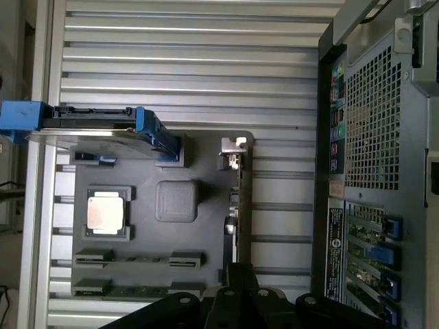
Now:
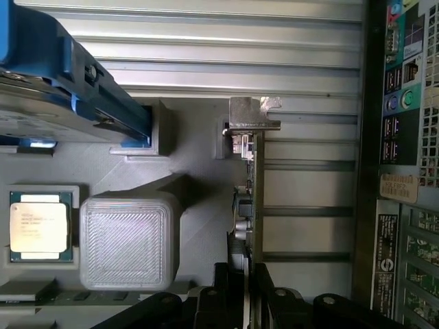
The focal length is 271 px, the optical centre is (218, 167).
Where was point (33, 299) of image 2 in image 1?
[102, 258]
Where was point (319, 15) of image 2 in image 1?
[290, 74]
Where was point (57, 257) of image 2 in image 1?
[116, 233]
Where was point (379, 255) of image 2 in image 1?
[330, 236]
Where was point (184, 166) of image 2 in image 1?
[198, 174]
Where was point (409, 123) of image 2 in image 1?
[342, 147]
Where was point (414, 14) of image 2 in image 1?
[342, 80]
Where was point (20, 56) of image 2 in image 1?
[144, 128]
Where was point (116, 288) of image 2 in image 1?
[170, 219]
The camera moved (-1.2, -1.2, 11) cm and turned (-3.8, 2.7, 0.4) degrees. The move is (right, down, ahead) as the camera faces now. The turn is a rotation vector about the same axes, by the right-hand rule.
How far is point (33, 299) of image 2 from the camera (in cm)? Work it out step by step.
In image 1: (102, 258)
Lens distortion: small
Without the rotation = (102, 258) rotated by (3.8, -2.7, -0.4) degrees = (90, 241)
Shift in y = 241 − 299 = -58 px
Pixels from centre = 241 − 167 = 74 px
Depth = (focal length × move down − pixels from centre × move ahead) ÷ shift = (271 × (-1.2) − 74 × 11) ÷ (-58) = (-325.2 − 814) ÷ (-58) = -1139.2 ÷ (-58) = 19.6 cm
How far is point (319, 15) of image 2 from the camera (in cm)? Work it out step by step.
In image 1: (290, 74)
Lens distortion: small
Without the rotation = (290, 74) rotated by (3.8, -2.7, -0.4) degrees = (277, 54)
Shift in x = 277 − 319 = -42 px
Pixels from centre = 277 − 218 = 59 px
Depth = (focal length × move right − pixels from centre × move ahead) ÷ shift = (271 × (-1.2) − 59 × 11) ÷ (-42) = (-325.2 − 649) ÷ (-42) = -974.2 ÷ (-42) = 23.2 cm
